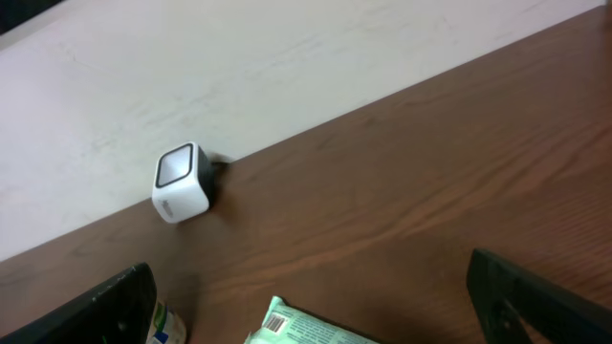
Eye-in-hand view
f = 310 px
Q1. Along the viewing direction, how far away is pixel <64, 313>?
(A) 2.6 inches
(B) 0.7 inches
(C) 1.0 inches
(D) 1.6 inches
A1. (A)

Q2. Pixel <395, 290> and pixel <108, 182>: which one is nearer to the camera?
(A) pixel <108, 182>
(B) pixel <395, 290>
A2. (B)

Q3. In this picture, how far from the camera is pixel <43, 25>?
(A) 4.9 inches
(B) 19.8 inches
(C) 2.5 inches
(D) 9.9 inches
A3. (B)

